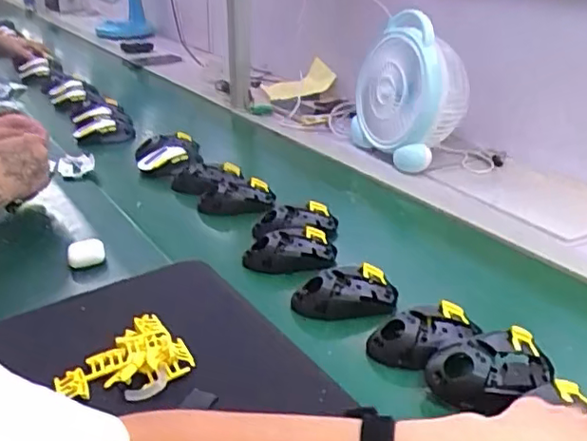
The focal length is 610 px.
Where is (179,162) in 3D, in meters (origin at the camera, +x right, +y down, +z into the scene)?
(-0.194, -0.097, 1.027)

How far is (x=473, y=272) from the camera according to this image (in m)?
0.86

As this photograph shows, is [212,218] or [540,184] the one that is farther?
[540,184]

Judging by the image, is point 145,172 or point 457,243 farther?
point 145,172

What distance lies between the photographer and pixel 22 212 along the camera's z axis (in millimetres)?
882

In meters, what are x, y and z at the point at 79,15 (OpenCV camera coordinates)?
(-0.745, -0.712, 2.111)

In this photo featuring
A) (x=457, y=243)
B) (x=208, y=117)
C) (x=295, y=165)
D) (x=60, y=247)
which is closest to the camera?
(x=60, y=247)

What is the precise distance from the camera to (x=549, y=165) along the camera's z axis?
1.22m

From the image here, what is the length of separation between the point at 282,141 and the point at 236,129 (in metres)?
0.17

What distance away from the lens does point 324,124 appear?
48.81 inches

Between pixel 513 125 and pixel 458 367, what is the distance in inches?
29.16

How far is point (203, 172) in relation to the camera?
0.97 metres

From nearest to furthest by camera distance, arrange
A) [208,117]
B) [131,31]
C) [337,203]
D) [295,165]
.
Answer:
[337,203]
[295,165]
[208,117]
[131,31]

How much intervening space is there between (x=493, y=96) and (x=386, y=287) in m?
0.57

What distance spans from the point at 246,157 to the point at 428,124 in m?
0.45

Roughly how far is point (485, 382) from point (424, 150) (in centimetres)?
59.5

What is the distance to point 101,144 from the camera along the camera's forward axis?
45.56 inches

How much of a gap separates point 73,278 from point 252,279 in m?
0.21

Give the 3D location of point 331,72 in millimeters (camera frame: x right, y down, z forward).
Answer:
(89, -349, 1434)

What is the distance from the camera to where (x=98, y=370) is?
56.8 centimetres

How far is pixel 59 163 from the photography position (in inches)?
40.09

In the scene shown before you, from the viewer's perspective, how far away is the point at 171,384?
21.76 inches

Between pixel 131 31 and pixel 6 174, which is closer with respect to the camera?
pixel 6 174
